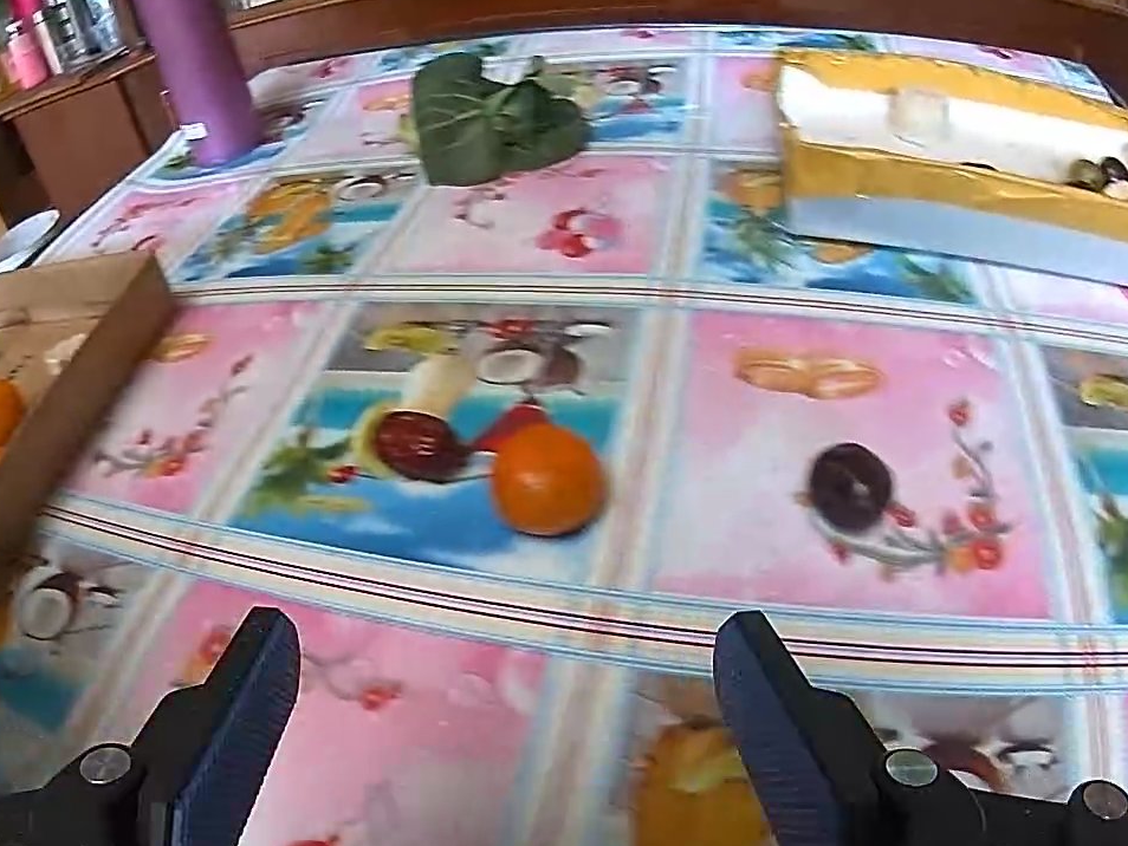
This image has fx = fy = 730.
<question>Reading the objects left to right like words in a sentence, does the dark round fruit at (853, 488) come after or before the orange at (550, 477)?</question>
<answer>after</answer>
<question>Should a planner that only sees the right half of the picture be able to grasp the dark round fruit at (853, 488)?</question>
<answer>yes</answer>
